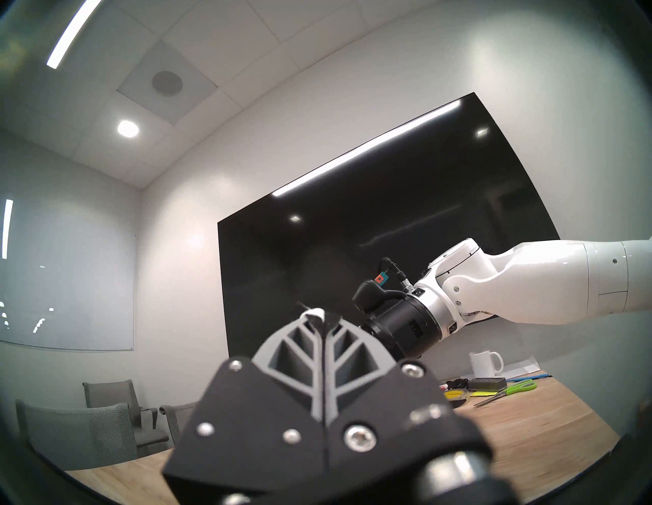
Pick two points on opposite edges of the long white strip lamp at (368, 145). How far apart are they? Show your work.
True size ≈ 108.5 cm
Opposite edges: (272, 194), (460, 100)
Size in pixels = sqrt((460 - 272)^2 + (194 - 100)^2) = 210 px
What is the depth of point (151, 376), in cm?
187.5
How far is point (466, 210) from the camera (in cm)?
94.4
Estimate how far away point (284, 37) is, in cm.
157.2
